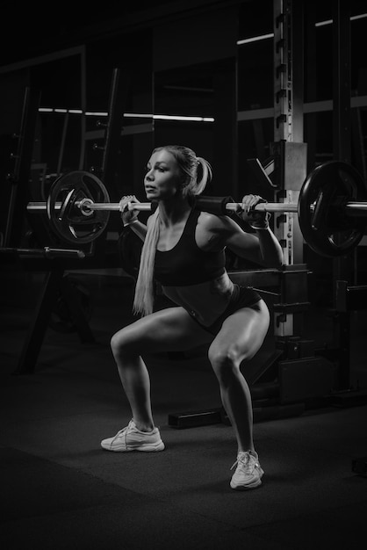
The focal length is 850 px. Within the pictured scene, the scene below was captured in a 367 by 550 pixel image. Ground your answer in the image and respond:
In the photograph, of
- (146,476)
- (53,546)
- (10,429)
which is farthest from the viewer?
(10,429)

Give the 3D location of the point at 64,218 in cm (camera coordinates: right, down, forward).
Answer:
(-52, -25, 372)

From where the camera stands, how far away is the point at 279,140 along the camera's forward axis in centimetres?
366

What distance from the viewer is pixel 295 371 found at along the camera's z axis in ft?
12.2

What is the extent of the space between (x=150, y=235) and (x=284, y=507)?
108cm

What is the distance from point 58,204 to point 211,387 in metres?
1.33

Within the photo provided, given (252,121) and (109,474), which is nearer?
(109,474)

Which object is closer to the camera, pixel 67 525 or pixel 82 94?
pixel 67 525

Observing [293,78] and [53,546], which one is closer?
[53,546]

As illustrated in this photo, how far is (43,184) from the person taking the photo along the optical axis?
8.39 m

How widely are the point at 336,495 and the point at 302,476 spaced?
0.23 meters

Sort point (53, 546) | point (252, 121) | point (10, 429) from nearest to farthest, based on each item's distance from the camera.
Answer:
point (53, 546) → point (10, 429) → point (252, 121)

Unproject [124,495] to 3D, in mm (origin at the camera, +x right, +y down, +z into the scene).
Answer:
(-187, 696, 2672)

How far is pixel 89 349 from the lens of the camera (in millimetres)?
5715

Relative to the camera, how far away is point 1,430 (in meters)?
3.57

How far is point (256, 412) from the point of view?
3.66m

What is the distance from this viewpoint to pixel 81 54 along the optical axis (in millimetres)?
8078

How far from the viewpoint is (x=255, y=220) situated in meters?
2.72

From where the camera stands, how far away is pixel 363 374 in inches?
187

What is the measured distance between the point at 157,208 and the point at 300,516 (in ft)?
4.19

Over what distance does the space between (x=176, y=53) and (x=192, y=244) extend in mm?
4479

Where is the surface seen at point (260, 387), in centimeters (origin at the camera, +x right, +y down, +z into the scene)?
(34, 49, 371)

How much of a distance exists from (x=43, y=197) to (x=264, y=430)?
4.88 m
